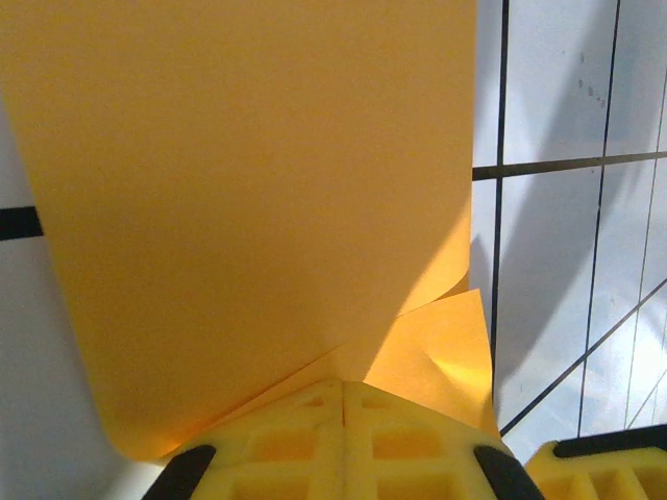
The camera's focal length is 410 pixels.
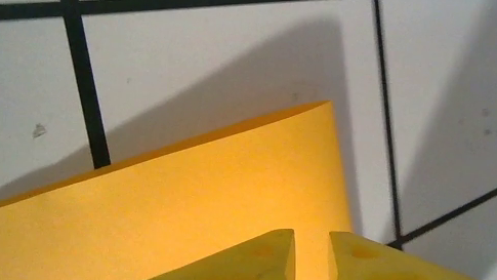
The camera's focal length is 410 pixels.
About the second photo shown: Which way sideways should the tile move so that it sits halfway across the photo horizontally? left
